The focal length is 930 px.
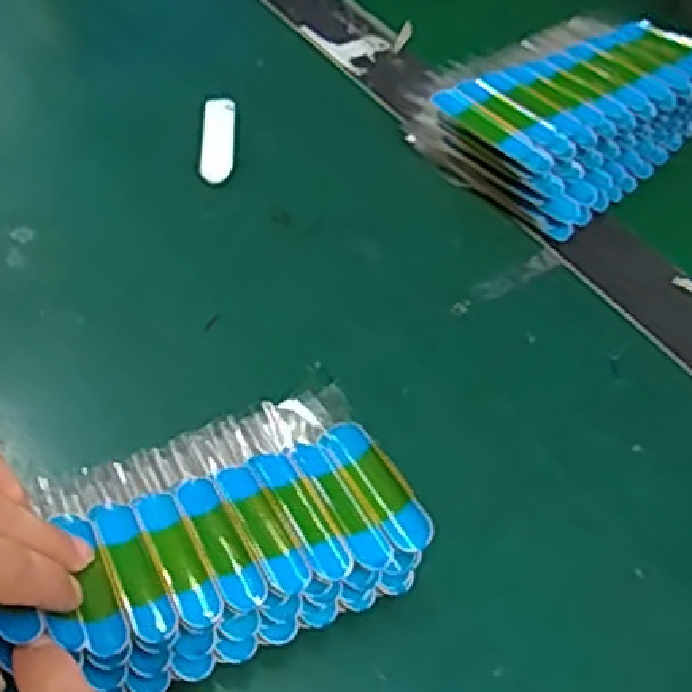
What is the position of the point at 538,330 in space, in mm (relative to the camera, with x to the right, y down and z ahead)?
(83, -5, 427)

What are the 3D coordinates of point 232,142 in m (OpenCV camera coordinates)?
(-0.058, -0.099, 0.480)

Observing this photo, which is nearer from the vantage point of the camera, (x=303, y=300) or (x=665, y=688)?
(x=665, y=688)

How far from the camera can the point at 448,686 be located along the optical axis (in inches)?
12.37

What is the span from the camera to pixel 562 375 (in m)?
0.41

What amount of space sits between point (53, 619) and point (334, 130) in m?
0.31

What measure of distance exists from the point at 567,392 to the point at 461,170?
13.2 centimetres

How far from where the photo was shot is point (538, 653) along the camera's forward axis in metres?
0.33

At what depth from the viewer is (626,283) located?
0.46 meters

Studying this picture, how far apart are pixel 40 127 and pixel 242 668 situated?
0.30m

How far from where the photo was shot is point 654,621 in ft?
1.12

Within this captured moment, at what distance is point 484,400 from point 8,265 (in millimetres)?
219

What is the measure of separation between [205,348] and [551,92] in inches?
8.65

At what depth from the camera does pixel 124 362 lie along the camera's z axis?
394 mm

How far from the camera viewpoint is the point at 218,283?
0.42 meters

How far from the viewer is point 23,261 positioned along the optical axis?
421mm

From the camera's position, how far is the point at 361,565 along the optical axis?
306 mm

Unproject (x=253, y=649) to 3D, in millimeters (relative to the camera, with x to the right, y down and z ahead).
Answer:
(-30, 100, 296)

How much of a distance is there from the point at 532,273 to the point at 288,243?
113 mm
